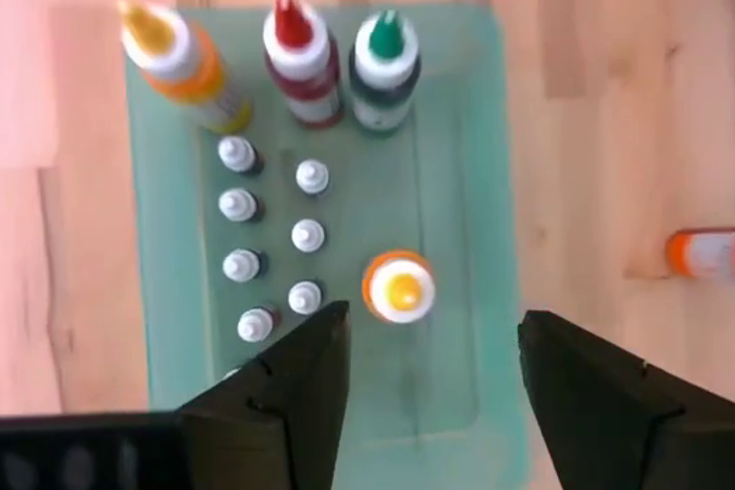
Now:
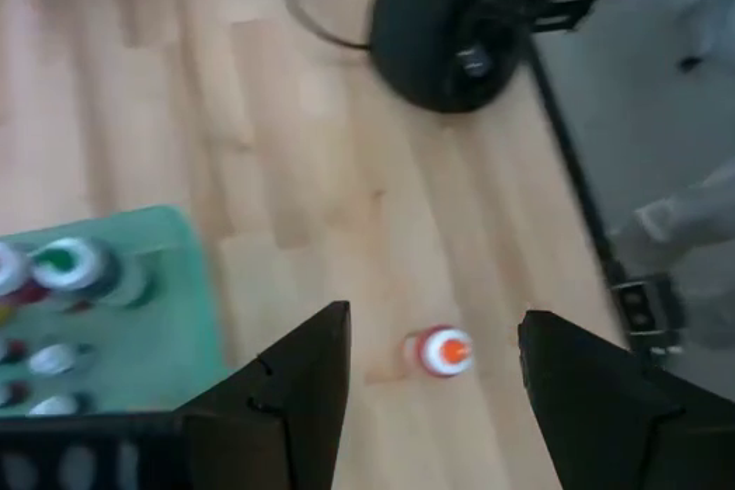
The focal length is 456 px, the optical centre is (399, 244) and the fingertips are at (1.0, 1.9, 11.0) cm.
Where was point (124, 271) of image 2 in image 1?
[415, 83]
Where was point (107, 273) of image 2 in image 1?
[409, 78]
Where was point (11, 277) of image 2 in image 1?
[322, 55]
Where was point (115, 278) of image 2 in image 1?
[408, 89]
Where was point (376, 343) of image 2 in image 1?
[641, 234]
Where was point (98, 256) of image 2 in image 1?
[416, 52]
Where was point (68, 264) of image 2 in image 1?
[393, 50]
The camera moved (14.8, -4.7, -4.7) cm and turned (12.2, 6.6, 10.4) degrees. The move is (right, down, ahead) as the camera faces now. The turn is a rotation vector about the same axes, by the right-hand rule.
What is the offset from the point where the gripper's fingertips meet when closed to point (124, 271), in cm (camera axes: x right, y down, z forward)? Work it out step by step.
In image 1: (415, 83)
Lens distortion: small
Corrected for the turn = (415, 83) rotated by (-12.2, -6.6, -10.4) degrees = (343, 189)
Disparity in x = 343 - 124 = 219 px
Pixels from centre = 343 - 399 = -56 px
Depth = (focal length * move right - pixels from centre * move ahead) / disparity = (456 * 14.8 - (-56) * (-4.7)) / 219 = (6748.8 - 263.2) / 219 = 6485.6 / 219 = 29.6 cm
Right of the camera: about -18.1 cm
Down from the camera: about 1.8 cm
From the fingertips = (right, down, depth) - fingertips = (-18.1, 1.8, 29.6) - (1.0, 1.9, 11.0) = (-19.1, -0.1, 18.6) cm
Between the fingers? no
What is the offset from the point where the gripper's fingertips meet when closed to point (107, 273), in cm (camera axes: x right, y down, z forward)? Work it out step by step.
In image 1: (409, 78)
Lens distortion: small
Corrected for the turn = (409, 78) rotated by (-12.2, -6.6, -10.4) degrees = (337, 186)
Disparity in x = 337 - 107 = 230 px
Pixels from centre = 337 - 399 = -62 px
Depth = (focal length * move right - pixels from centre * move ahead) / disparity = (456 * 14.8 - (-62) * (-4.7)) / 230 = (6748.8 - 291.4) / 230 = 6457.4 / 230 = 28.1 cm
Right of the camera: about -18.2 cm
Down from the camera: about 1.8 cm
From the fingertips = (right, down, depth) - fingertips = (-18.2, 1.8, 28.1) - (1.0, 1.9, 11.0) = (-19.2, -0.1, 17.1) cm
Between the fingers? no
